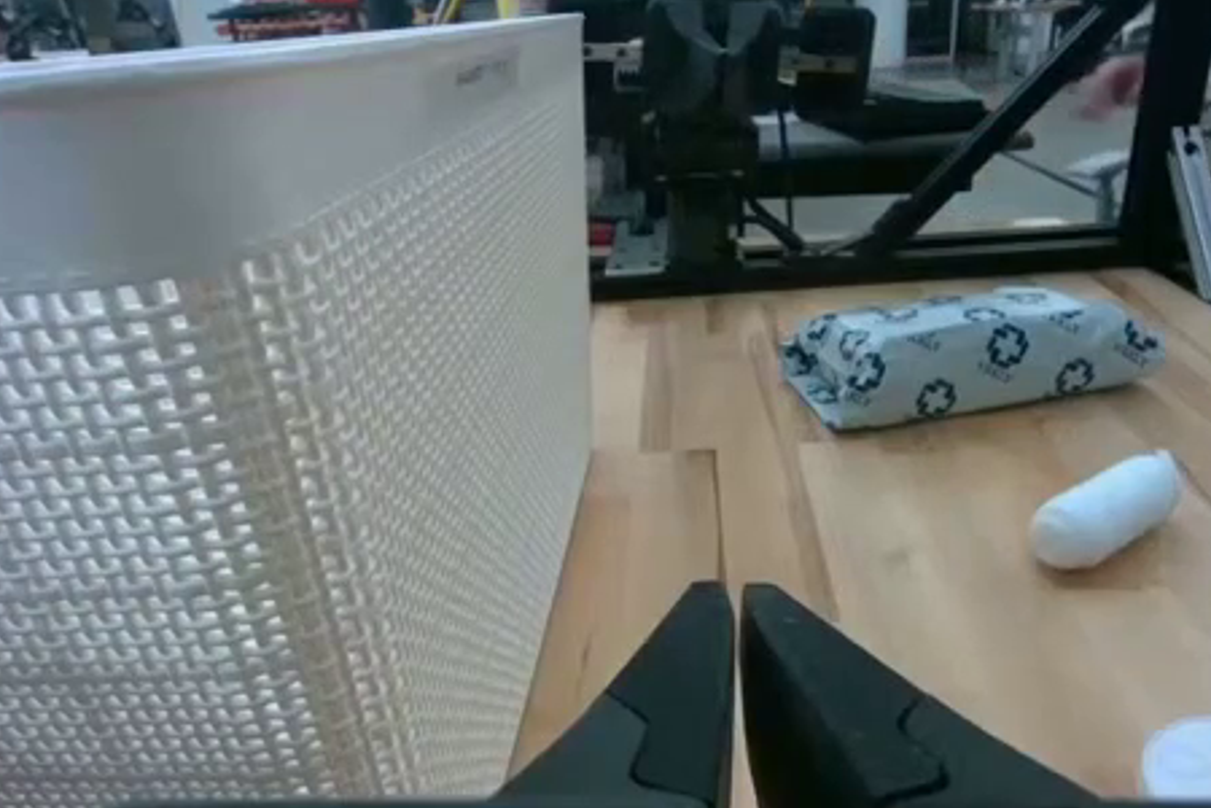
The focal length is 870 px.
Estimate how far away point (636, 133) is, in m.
0.689
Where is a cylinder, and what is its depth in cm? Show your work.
Position in the image: (1107, 510)
Edge pixels: (1088, 477), (1126, 548)
Span in pixels = √((1126 - 1088)² + (548 - 477)²) = 81 px
Actual span ≈ 3.3 cm
Distance from the camera = focal length × actual span / span in pixels = 870 × 3.3 / 81 = 35.4 cm
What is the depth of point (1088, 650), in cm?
32.5
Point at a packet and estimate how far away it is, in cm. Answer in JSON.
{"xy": [964, 354], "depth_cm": 49.1}
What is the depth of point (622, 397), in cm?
57.3
